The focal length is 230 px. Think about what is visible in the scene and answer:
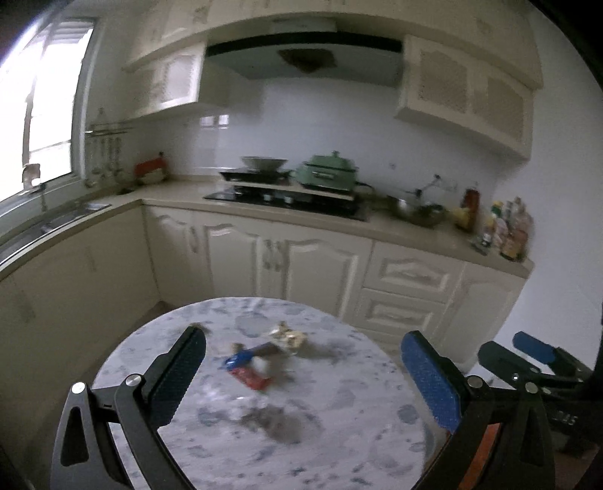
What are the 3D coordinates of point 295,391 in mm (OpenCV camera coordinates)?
(-10, 204, 336)

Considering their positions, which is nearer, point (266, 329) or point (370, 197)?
point (266, 329)

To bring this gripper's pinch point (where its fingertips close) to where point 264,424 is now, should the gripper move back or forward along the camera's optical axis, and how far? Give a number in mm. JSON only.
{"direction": "forward", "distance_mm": 145}

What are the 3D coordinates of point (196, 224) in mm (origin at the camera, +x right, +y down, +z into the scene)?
(-521, -181, 1099)

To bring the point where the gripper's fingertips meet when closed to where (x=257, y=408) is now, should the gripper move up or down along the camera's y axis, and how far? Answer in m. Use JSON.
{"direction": "down", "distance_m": 0.182}

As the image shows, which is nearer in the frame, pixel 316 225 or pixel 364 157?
pixel 316 225

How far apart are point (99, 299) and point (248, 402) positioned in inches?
44.36

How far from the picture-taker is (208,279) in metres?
1.22

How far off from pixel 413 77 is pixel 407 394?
1.23 metres

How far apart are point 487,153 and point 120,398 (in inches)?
70.26

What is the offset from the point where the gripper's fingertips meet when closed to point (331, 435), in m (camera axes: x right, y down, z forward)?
(0.043, 0.208, 0.137)

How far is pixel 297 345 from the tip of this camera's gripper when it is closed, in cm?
29.8

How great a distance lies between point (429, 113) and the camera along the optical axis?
849 millimetres

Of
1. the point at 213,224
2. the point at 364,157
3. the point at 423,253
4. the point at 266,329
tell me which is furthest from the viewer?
the point at 364,157

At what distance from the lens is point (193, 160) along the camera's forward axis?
156.8 cm

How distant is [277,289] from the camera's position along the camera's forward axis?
3.752 feet

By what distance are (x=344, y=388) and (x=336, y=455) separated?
0.12 m

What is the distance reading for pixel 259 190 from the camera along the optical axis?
1190 mm

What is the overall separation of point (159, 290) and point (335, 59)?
170.2 cm

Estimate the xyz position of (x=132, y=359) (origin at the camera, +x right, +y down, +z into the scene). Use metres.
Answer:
(-0.305, 0.178, 0.324)

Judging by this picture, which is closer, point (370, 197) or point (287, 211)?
point (287, 211)

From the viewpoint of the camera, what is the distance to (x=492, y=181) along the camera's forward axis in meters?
1.13

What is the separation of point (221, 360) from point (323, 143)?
1.35 meters

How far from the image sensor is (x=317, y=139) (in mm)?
1338

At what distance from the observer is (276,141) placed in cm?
139.9

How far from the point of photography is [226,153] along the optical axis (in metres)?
1.50

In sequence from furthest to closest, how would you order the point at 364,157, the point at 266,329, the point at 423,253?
1. the point at 364,157
2. the point at 423,253
3. the point at 266,329
